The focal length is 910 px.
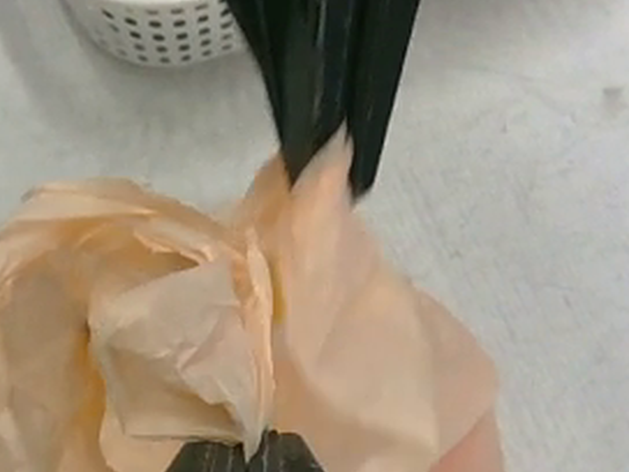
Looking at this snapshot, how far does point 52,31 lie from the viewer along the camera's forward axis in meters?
0.50

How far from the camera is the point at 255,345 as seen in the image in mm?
153

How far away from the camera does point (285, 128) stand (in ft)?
0.62

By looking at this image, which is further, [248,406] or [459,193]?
[459,193]

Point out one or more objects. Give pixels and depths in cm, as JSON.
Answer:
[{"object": "plastic bag", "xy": [163, 350], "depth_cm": 14.8}]

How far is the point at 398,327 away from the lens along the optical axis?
18.1 cm

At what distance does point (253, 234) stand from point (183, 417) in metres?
0.04

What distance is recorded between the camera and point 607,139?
19.95 inches

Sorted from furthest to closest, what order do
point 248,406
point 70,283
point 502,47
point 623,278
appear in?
point 502,47 → point 623,278 → point 70,283 → point 248,406

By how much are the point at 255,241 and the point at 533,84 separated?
37.7 cm

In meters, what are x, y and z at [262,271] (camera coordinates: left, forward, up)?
(0.010, 0.167, -0.007)

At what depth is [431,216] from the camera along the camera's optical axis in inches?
18.67

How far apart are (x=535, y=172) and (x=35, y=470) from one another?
37.6cm

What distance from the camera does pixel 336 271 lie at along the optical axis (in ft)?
0.57

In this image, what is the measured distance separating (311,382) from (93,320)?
4.0cm

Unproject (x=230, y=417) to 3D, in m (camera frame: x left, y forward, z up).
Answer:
(0.014, 0.145, -0.029)

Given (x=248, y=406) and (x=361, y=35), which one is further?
(x=361, y=35)

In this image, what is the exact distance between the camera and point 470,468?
1.370 feet
